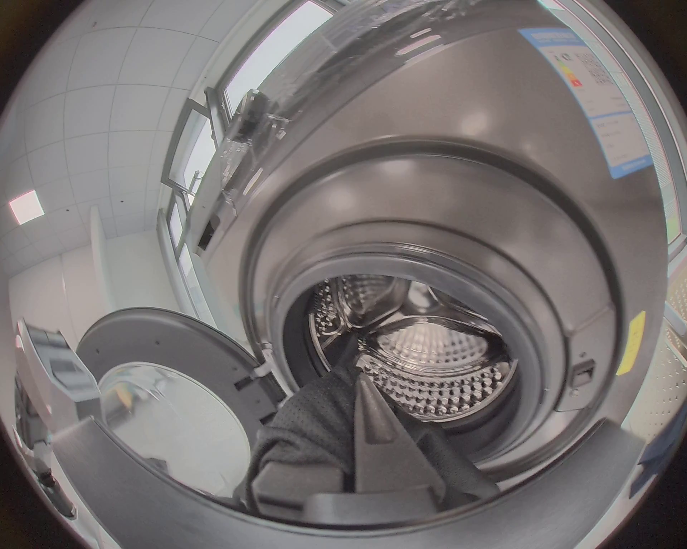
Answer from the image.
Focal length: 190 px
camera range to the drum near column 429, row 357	436 millimeters
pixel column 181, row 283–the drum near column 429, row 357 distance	4009 millimeters
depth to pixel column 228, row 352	244 millimeters
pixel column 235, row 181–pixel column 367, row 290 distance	400 millimeters
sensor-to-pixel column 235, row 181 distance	178 millimeters
